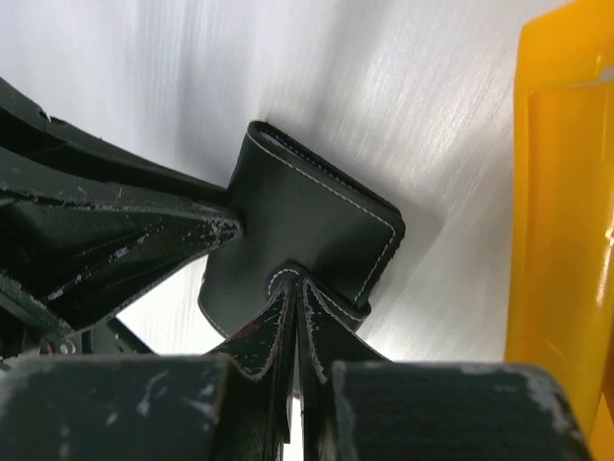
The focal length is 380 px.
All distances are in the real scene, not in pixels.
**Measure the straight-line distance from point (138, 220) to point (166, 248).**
That's roughly 1.9 centimeters.

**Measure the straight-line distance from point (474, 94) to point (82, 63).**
That's roughly 22.1 centimeters.

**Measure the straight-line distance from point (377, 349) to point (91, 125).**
That's roughly 21.6 centimeters.

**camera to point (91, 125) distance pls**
That's 23.4 centimeters.

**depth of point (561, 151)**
About 7.9 centimeters from the camera.

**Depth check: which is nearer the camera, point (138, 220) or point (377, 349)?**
Going with point (138, 220).

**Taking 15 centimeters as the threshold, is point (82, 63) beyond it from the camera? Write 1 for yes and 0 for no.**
1

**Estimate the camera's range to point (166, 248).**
Its depth is about 15.4 centimeters.

